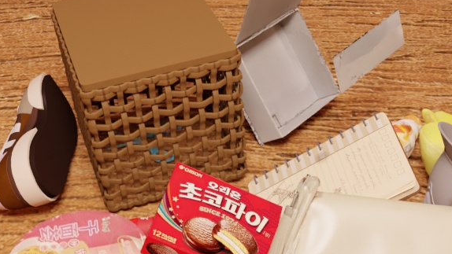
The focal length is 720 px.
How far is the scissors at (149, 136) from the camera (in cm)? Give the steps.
Edge pixels: (116, 145), (185, 128)
Physical size across the view ≈ 11.4 cm
Apparent size = √((185 − 116)² + (145 − 128)²) = 71 px
Depth = focal length × physical size / apparent size = 720 × 11.4 / 71 = 115.6 cm
